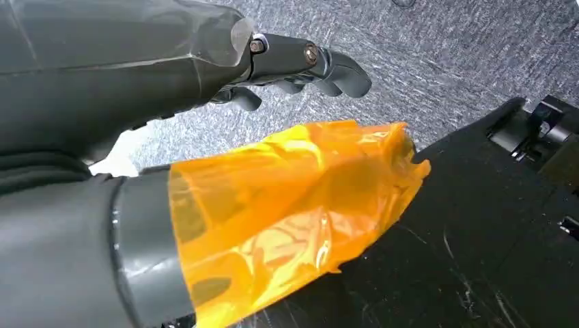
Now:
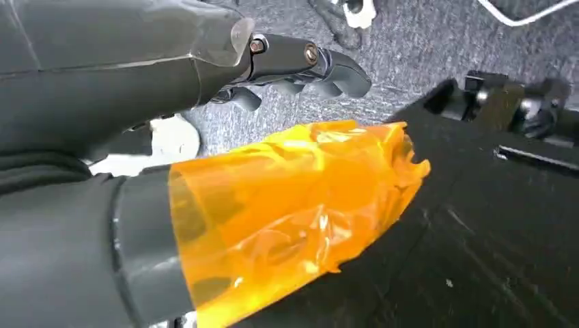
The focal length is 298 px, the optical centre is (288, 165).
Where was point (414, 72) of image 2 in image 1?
[462, 52]
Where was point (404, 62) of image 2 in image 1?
[455, 38]
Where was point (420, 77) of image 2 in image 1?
[467, 59]
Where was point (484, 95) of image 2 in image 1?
[558, 134]
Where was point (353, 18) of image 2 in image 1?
out of view
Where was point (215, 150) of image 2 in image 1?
hidden
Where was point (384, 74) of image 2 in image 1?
[428, 45]
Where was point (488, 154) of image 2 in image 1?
[553, 225]
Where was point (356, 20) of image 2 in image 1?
out of view
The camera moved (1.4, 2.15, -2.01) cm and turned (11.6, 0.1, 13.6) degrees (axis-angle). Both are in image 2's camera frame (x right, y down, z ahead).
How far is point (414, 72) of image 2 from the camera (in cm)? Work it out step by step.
In image 1: (462, 52)
Lens distortion: small
Without the rotation = (462, 52) rotated by (-11.6, -0.1, -13.6) degrees = (428, 82)
Parallax in x = 428 - 414 = 14 px
Pixels from centre = 428 - 288 = 140 px
Depth = (focal length * move right - pixels from centre * move ahead) / parallax = (298 * 1.4 - 140 * (-2.01)) / 14 = (417.2 - (-281.4)) / 14 = 698.6 / 14 = 49.9 cm
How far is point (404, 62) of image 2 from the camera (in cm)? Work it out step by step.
In image 1: (455, 38)
Lens distortion: small
Without the rotation = (455, 38) rotated by (-11.6, -0.1, -13.6) degrees = (417, 72)
Parallax in x = 417 - 404 = 13 px
Pixels from centre = 417 - 288 = 129 px
Depth = (focal length * move right - pixels from centre * move ahead) / parallax = (298 * 1.4 - 129 * (-2.01)) / 13 = (417.2 - (-259.29)) / 13 = 676.49 / 13 = 52.0 cm
